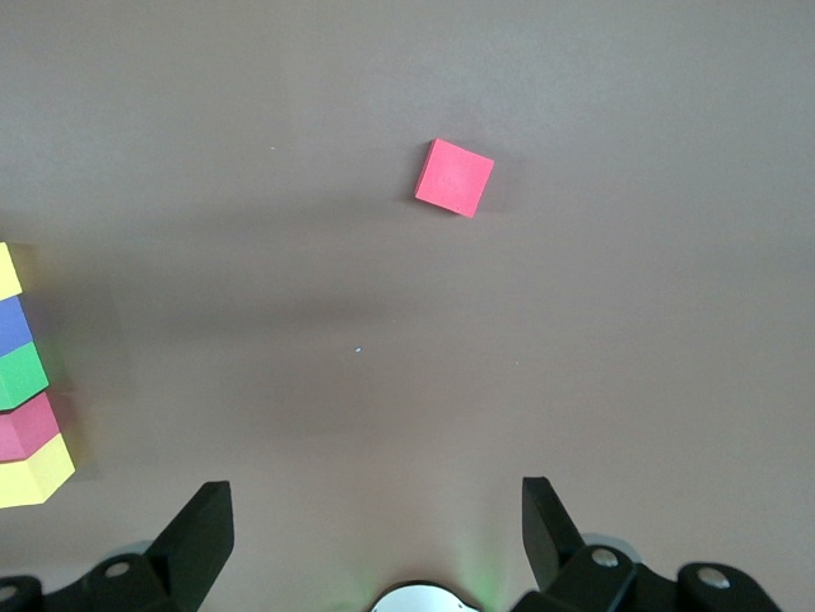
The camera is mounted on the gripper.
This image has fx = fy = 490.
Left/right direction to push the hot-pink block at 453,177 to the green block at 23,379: left.
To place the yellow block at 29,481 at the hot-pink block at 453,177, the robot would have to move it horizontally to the right in the image.
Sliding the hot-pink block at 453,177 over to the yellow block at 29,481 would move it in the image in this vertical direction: down.
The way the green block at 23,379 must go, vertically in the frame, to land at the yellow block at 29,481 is down.
